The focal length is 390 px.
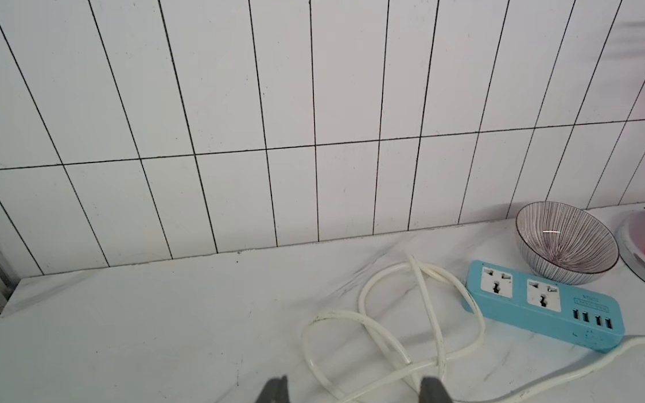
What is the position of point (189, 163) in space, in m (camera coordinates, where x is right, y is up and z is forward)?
(-0.143, 0.041, 0.430)

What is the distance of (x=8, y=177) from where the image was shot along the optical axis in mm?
411

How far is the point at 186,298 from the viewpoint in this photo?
0.452 m

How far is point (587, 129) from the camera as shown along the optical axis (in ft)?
1.578

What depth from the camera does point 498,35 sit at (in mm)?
391

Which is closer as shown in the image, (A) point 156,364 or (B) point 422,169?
(A) point 156,364

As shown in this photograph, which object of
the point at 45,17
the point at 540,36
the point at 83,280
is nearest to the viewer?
the point at 45,17

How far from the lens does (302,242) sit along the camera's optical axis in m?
0.524

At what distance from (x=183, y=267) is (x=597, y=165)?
1.865 ft

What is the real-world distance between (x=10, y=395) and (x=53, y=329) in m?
0.062

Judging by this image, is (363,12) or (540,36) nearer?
(363,12)

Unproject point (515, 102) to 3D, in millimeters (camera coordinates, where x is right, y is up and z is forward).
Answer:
(231, 111, 441)

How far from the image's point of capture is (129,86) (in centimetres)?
37.2

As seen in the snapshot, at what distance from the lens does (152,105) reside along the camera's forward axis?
1.266 ft

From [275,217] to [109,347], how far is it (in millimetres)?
211

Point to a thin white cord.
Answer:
(371, 356)

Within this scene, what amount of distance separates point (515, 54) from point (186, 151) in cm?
37.1

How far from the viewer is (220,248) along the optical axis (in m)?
0.510
